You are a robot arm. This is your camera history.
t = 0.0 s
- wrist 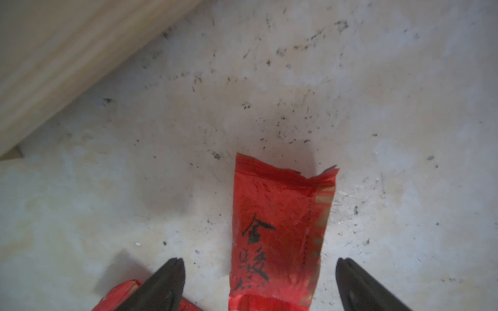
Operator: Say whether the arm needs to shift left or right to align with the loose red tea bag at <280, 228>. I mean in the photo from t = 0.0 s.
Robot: right
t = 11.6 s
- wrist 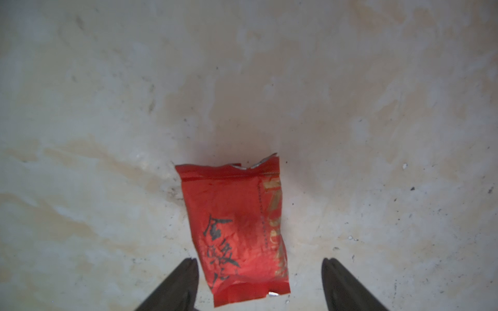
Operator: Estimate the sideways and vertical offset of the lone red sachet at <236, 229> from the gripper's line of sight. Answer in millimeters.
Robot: The offset is 10 millimetres left and 16 millimetres up.
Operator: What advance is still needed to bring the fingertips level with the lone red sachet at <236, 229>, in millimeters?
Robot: 7 millimetres more.
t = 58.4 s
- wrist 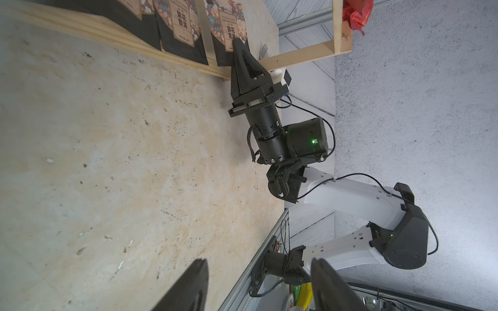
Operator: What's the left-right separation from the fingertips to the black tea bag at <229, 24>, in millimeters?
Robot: It comes to 39 millimetres left.
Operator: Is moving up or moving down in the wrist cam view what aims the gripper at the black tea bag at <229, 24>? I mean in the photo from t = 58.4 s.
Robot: Shift up.
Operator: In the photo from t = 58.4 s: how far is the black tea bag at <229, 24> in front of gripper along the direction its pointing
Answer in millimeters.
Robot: Roughly 264 millimetres ahead of the tips.
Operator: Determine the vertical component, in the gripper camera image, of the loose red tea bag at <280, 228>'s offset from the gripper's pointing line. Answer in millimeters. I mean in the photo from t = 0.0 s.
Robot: Around 27 millimetres up, I think.
